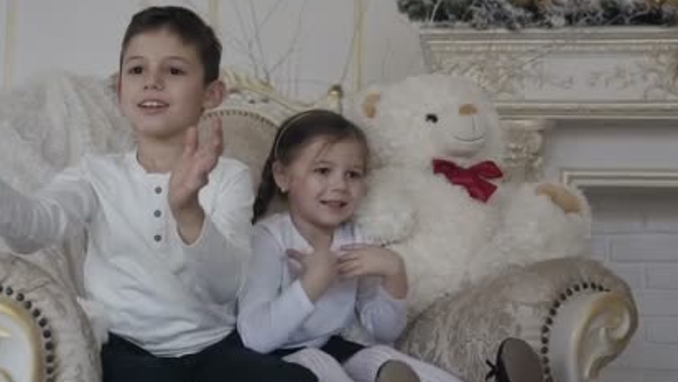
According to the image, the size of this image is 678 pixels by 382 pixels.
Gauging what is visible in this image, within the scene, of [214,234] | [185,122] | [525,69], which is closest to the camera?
[214,234]

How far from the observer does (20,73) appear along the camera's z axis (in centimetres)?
301

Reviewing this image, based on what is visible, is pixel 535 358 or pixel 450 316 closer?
pixel 535 358

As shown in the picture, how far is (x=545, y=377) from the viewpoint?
4.78 ft

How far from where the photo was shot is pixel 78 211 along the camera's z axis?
147 centimetres

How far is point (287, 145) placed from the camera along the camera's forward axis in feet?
5.87

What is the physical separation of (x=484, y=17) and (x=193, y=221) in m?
1.38

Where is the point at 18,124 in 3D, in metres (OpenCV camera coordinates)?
(-0.59, -0.12, 1.81)

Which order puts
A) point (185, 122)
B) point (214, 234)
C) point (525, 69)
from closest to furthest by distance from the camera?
point (214, 234)
point (185, 122)
point (525, 69)

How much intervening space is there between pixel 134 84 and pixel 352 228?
19.7 inches

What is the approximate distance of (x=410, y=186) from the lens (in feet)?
6.06

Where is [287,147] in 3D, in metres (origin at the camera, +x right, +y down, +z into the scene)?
(-0.09, -0.08, 1.79)

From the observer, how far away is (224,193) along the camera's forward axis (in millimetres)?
1501

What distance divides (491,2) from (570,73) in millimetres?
272

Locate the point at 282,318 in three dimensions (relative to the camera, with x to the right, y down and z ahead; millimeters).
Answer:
(-89, 199, 1542)

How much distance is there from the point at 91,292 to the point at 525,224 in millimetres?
772

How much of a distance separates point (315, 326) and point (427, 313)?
9.3 inches

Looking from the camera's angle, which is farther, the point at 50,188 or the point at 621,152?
the point at 621,152

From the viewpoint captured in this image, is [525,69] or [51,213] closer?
[51,213]

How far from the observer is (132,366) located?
4.38ft

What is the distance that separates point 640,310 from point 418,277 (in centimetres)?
133

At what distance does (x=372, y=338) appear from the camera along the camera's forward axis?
1.74 meters

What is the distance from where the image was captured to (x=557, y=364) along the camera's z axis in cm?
147
